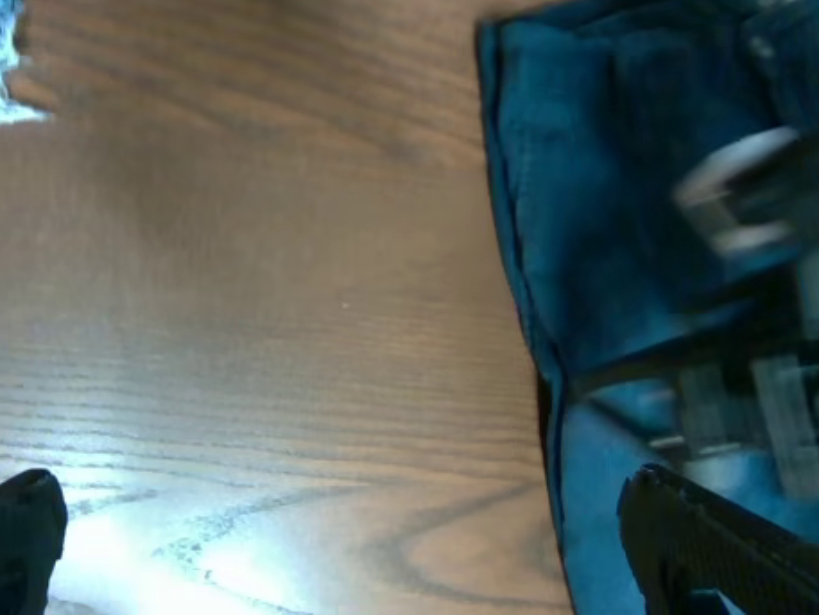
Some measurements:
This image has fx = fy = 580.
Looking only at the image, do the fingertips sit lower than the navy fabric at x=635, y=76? Yes.
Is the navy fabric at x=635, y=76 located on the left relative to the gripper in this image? No.
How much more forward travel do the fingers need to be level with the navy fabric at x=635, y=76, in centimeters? 30.0
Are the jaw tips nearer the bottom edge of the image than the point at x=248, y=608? No.
